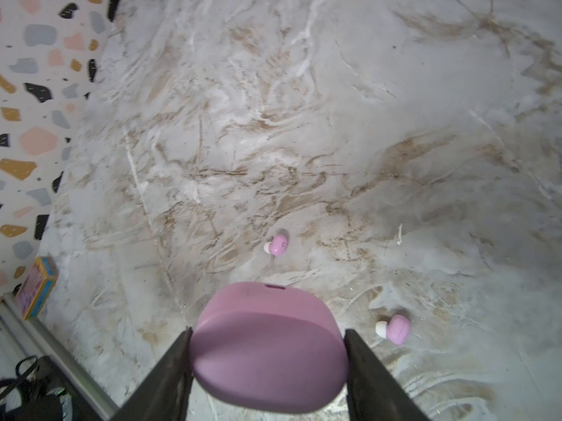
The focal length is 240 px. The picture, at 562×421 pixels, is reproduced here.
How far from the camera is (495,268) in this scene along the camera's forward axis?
194mm

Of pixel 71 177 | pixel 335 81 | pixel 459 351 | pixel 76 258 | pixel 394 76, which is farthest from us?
pixel 71 177

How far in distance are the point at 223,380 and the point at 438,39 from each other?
31.4 cm

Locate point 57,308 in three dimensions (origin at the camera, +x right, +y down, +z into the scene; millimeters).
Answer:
(-395, 162, 396)

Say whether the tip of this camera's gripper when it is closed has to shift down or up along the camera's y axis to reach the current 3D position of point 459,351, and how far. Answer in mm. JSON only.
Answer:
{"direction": "down", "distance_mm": 53}

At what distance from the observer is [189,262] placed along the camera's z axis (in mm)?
305

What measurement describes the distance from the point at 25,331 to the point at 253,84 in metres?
0.591

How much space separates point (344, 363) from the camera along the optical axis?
8.5 cm

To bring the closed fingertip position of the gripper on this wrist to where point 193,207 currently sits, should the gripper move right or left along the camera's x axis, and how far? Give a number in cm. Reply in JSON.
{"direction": "left", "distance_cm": 11.4}

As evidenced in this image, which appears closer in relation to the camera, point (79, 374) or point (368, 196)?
point (368, 196)

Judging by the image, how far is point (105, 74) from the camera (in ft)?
1.517

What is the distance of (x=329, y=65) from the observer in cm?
27.7

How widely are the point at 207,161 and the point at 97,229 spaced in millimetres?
242

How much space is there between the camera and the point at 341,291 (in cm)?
23.1

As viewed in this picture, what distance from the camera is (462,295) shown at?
19.9 cm

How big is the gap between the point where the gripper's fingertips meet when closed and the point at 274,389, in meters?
0.015

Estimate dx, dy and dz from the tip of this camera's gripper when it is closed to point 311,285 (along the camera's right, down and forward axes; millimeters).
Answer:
(37, 22, 148)

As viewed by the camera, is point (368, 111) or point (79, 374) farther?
point (79, 374)

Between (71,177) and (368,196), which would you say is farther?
(71,177)

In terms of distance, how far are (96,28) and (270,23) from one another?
0.478 m

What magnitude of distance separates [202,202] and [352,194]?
0.191 meters

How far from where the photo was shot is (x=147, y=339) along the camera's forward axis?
0.310m

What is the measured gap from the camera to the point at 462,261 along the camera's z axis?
0.663ft

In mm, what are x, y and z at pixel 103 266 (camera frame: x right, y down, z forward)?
(-290, 85, 369)

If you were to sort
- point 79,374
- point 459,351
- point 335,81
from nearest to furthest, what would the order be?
point 459,351 → point 335,81 → point 79,374

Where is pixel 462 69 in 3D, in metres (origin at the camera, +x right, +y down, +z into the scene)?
(0.165, -0.121, 0.226)

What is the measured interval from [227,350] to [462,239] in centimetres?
20.9
